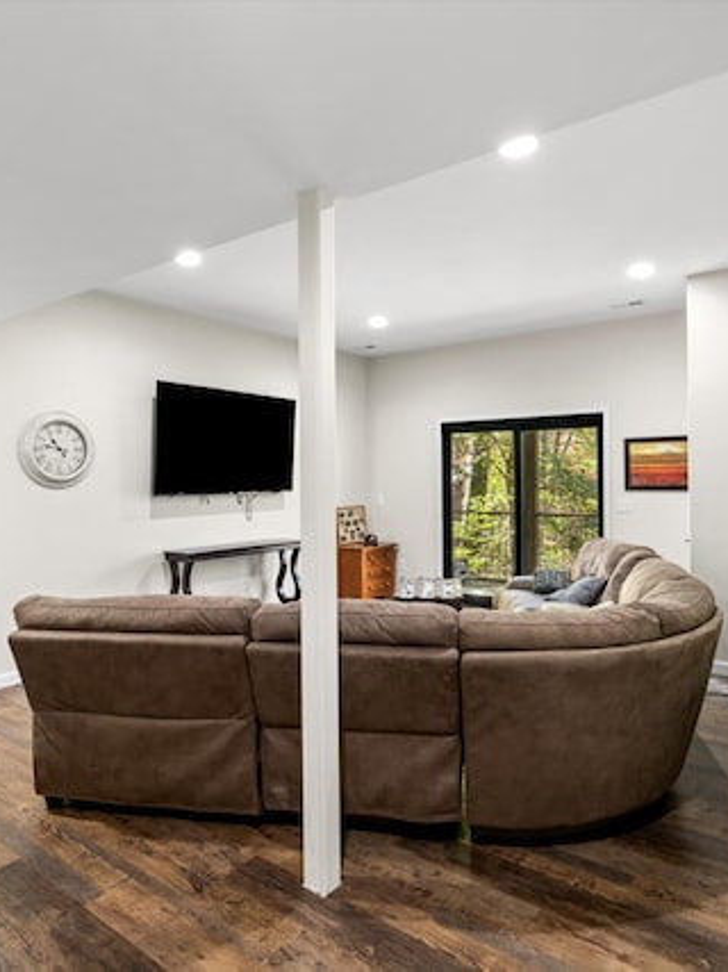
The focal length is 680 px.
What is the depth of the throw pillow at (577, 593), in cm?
458.2
